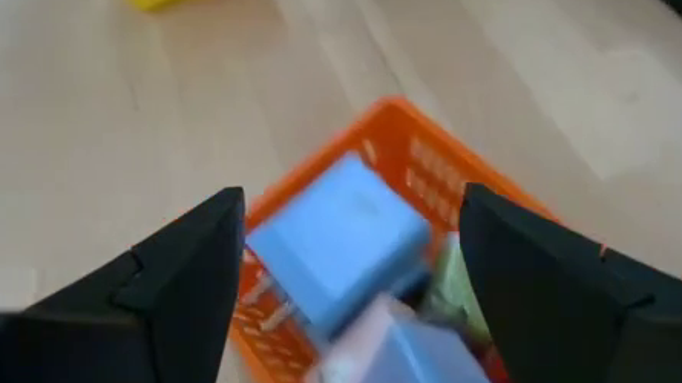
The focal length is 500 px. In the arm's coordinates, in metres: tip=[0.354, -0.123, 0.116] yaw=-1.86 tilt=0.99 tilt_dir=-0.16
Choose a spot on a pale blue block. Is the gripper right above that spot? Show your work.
Pale blue block: at (337, 236)
Spot straight below the gripper: (383, 304)
Offset right in the image ≈ -0.014 m
Offset up in the image ≈ 0.023 m
Image right, in the arm's axes = (cos(yaw), sin(yaw)) = (cos(-1.86), sin(-1.86)) = (-0.285, -0.958)
Image up, in the arm's axes = (-sin(yaw), cos(yaw)) = (0.958, -0.285)
Move = offset right * image right + offset up * image up = -0.014 * (-0.285, -0.958) + 0.023 * (0.958, -0.285) = (0.026, 0.007) m
New position = tip + move = (0.354, -0.123) + (0.026, 0.007) = (0.380, -0.116) m
Length of the move = sqrt(0.026^2 + 0.007^2) = 0.027 m
Lined up (within 0.02 m)? 0.027 >= 0.02, so no
